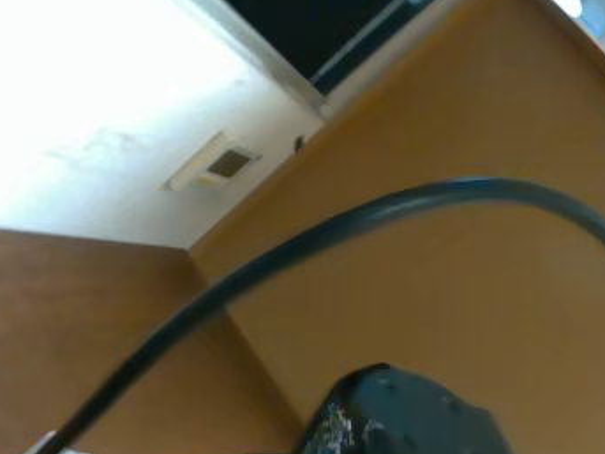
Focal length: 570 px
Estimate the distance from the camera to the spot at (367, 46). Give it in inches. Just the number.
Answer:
40.6
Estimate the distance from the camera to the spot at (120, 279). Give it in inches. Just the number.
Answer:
35.1
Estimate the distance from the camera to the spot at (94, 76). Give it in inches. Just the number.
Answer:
25.4
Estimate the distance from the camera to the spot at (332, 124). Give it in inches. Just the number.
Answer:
41.9
